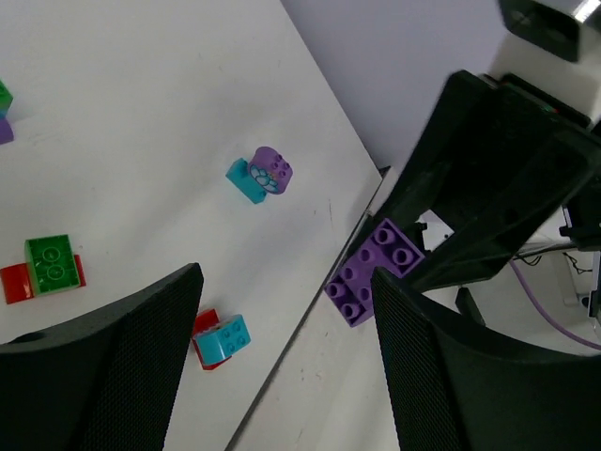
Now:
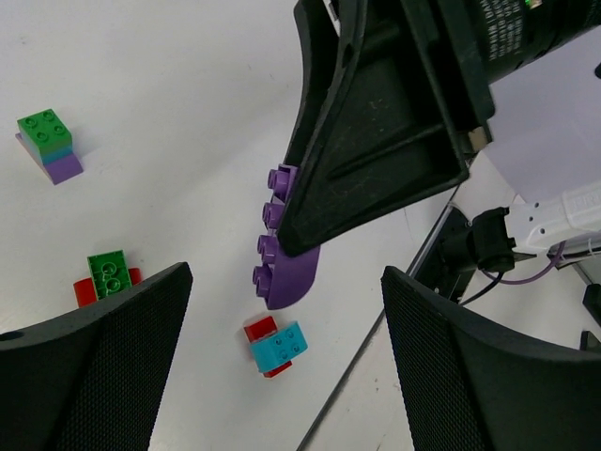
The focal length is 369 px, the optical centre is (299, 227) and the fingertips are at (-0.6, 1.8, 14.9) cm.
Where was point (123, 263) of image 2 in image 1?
[68, 249]
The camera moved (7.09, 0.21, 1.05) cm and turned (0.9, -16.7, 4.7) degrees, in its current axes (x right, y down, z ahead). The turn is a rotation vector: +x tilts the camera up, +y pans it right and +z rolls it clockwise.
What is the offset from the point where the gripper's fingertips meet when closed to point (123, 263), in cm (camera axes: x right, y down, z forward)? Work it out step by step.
Same point in image 1: (68, 249)
Lens distortion: small
Without the rotation = (68, 249) rotated by (-0.9, 16.7, -4.7) degrees = (200, 264)
Parallax in x = 200 - 123 = 77 px
Pixels from centre = 200 - 299 = -99 px
Depth = (focal length * move right - pixels from centre * move ahead) / parallax = (369 * 7.09 - (-99) * 1.05) / 77 = (2616.21 - (-103.95)) / 77 = 2720.16 / 77 = 35.3 cm
Right of the camera ~ -17.0 cm
Down from the camera ~ 3.4 cm
From the fingertips = (right, down, depth) - fingertips = (-17.0, 3.4, 35.3) - (-0.6, 1.8, 14.9) = (-16.4, 1.6, 20.4) cm
Between the fingers? no
